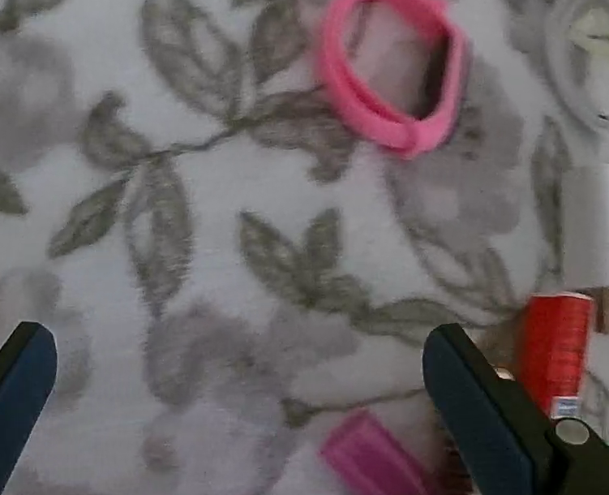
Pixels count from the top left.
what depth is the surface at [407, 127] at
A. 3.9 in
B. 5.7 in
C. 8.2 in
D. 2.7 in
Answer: B
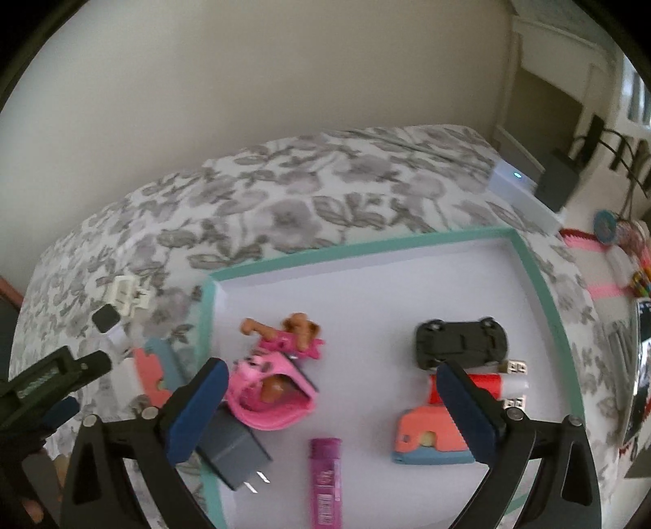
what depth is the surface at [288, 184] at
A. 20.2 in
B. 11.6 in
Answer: B
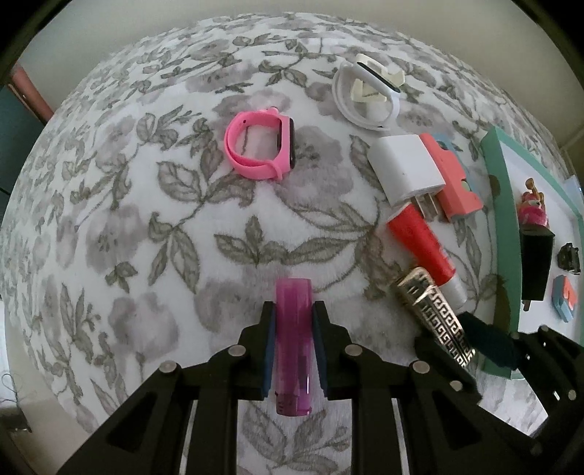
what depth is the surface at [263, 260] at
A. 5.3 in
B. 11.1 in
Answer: A
